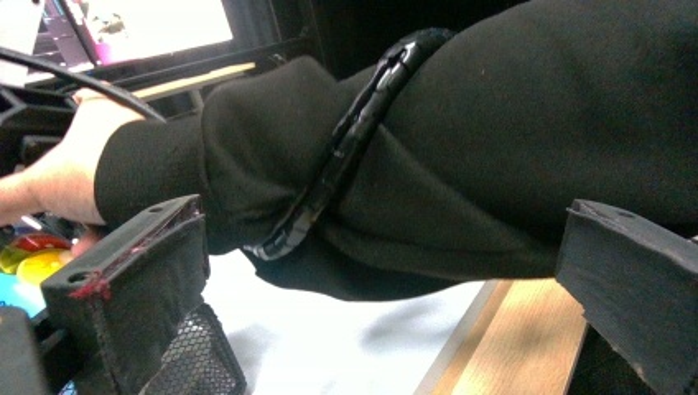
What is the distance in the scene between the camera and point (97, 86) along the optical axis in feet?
0.667

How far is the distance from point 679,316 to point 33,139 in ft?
0.850

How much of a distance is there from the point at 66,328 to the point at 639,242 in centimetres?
9.9

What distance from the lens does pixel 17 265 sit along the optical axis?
0.643ft

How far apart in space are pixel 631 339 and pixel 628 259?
0.054ft

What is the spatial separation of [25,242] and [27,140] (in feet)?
0.213

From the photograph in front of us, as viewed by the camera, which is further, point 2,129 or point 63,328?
point 2,129

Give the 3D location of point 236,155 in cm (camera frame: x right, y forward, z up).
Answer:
(-4.2, 13.2, 1.6)

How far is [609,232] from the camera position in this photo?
72 millimetres

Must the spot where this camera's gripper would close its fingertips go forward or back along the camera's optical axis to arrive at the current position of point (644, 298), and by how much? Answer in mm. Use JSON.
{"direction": "back", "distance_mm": 47}

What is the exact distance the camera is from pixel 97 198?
149 mm

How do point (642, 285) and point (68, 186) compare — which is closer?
point (642, 285)

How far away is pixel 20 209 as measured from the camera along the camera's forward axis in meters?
0.167

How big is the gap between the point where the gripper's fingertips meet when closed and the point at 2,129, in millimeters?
193

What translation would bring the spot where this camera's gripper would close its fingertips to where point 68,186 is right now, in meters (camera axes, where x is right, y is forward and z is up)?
(-0.133, 0.042, 0.012)

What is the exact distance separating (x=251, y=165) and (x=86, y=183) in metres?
0.079

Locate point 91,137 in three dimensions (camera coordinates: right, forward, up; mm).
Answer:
(-120, 165, 28)

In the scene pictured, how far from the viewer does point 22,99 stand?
0.190 meters

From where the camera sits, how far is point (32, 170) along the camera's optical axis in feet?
0.537

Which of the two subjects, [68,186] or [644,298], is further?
[68,186]

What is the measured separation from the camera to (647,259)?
0.064m

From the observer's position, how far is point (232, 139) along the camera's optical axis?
0.132 metres

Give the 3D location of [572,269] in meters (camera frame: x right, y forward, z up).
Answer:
(0.053, 0.084, -0.017)

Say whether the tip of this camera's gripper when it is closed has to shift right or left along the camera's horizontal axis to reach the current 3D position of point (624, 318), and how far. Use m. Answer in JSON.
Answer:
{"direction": "right", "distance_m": 0.046}
